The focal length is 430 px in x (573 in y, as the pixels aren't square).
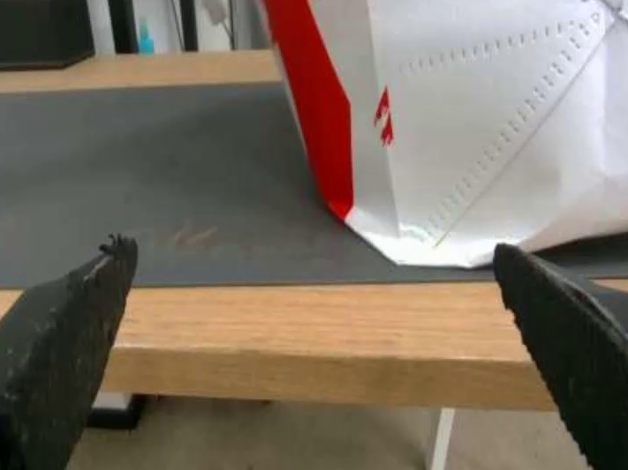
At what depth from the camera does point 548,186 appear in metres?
0.26

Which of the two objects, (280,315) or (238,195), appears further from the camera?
(238,195)

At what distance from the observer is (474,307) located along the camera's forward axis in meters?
0.24

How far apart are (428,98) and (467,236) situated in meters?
0.07

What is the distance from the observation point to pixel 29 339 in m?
0.07

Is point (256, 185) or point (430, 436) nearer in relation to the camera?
point (256, 185)

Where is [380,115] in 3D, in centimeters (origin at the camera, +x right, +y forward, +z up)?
(3.7, 25.2, 5.2)

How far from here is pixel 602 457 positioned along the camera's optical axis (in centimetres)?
9.0

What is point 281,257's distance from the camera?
26.9 centimetres

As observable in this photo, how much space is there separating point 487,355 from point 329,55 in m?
0.15

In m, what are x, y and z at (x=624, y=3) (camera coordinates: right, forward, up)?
(0.156, 0.231, 0.088)

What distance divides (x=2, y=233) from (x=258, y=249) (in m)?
0.18

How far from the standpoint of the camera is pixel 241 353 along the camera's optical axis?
21.9cm

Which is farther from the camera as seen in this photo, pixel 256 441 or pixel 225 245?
pixel 256 441

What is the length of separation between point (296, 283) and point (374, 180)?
68 millimetres

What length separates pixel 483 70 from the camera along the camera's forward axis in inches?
9.59

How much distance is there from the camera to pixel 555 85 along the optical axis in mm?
247
